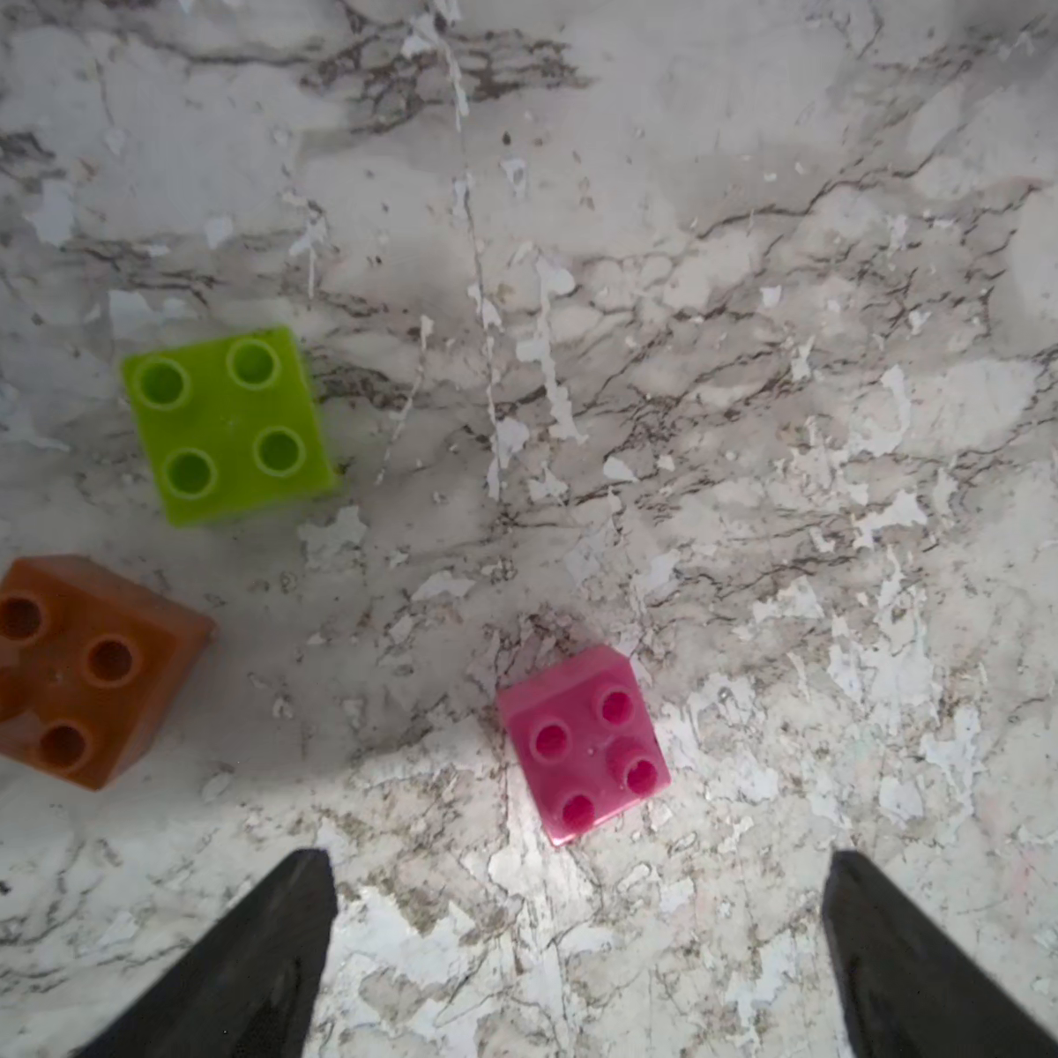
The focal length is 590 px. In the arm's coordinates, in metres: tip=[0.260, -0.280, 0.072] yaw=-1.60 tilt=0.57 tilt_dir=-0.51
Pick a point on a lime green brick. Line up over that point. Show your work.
Lime green brick: pixel (222, 398)
Spot straight below the gripper: (518, 784)
Error right in the picture ≈ -0.060 m
Error up in the picture ≈ 0.077 m
Picture right, in the arm's axes = (cos(yaw), sin(yaw)) = (cos(-1.60), sin(-1.60)) = (-0.029, -1.000)
Picture up, in the arm's axes = (-sin(yaw), cos(yaw)) = (1.000, -0.029)
Move = error right · picture right + error up · picture up = -0.060 · (-0.029, -1.000) + 0.077 · (1.000, -0.029) = (0.079, 0.058) m
Goal = tip + move = (0.260, -0.280) + (0.079, 0.058) = (0.339, -0.222) m
Distance to move = √(0.079² + 0.058²) = 0.098 m
Lined up to begin with (within 0.02 m)? 0.098 ≥ 0.02, so no
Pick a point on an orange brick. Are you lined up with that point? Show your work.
Orange brick: pixel (76, 659)
Spot straight below the gripper: (518, 784)
Error right in the picture ≈ -0.087 m
Error up in the picture ≈ 0.029 m
Picture right, in the arm's axes = (cos(yaw), sin(yaw)) = (cos(-1.60), sin(-1.60)) = (-0.029, -1.000)
Picture up, in the arm's axes = (-sin(yaw), cos(yaw)) = (1.000, -0.029)
Move = error right · picture right + error up · picture up = -0.087 · (-0.029, -1.000) + 0.029 · (1.000, -0.029) = (0.032, 0.086) m
Goal = tip + move = (0.260, -0.280) + (0.032, 0.086) = (0.292, -0.194) m
Distance to move = √(0.032² + 0.086²) = 0.092 m
Lined up (within 0.02 m)? 0.092 ≥ 0.02, so no
